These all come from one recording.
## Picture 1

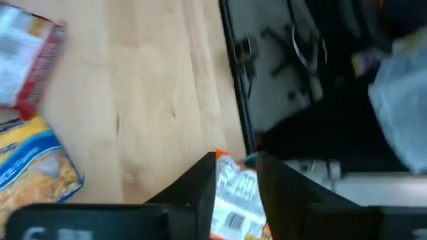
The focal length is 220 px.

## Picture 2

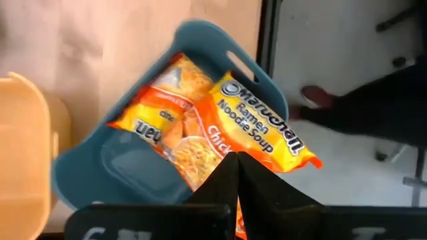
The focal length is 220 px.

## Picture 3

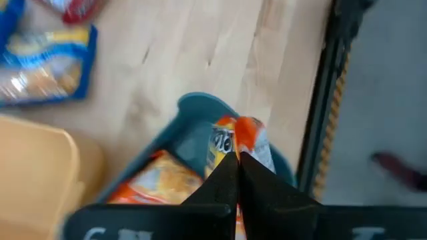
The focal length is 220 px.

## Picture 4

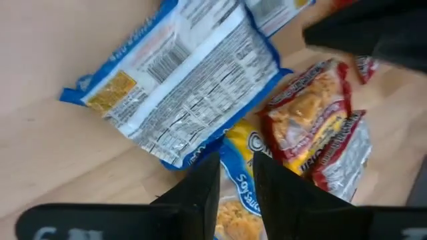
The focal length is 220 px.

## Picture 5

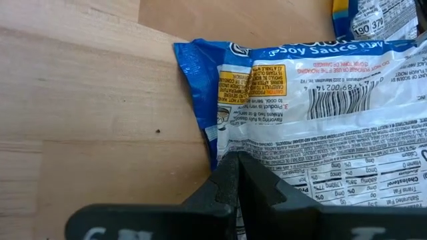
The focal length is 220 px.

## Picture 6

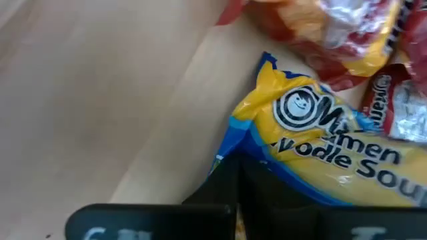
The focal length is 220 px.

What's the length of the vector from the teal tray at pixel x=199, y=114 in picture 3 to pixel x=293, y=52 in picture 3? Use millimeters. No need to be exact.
The distance is about 160 millimetres.
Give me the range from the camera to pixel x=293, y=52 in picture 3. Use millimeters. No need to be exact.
The depth is 302 millimetres.
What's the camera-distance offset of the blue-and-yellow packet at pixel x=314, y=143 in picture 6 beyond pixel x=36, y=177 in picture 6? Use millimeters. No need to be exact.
By about 27 millimetres.
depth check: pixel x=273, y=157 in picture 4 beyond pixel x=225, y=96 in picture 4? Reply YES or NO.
YES.
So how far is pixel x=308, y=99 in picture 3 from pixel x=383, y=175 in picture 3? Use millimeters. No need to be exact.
Close to 1084 millimetres.
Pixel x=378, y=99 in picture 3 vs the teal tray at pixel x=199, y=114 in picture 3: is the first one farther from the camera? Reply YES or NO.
YES.
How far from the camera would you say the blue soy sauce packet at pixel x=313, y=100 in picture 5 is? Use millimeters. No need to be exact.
The blue soy sauce packet at pixel x=313, y=100 in picture 5 sits about 100 millimetres away.
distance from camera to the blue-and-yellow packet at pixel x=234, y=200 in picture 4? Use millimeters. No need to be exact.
Roughly 201 millimetres.
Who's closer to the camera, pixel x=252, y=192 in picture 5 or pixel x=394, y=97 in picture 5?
Pixel x=252, y=192 in picture 5, by the look of it.
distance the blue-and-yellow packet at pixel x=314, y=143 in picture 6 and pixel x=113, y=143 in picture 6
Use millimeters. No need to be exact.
That's roughly 89 millimetres.
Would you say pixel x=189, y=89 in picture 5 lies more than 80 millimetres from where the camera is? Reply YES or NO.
YES.
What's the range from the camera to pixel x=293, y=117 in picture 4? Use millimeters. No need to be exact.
223 millimetres or so.
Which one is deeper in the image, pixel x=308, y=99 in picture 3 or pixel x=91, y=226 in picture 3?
Pixel x=308, y=99 in picture 3 is the more distant one.
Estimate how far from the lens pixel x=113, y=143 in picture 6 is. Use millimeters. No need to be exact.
It's roughly 84 millimetres from the lens.
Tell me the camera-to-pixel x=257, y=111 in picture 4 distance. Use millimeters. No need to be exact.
Pixel x=257, y=111 in picture 4 sits about 236 millimetres away.
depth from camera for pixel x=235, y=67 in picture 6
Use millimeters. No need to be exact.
Approximately 102 millimetres.
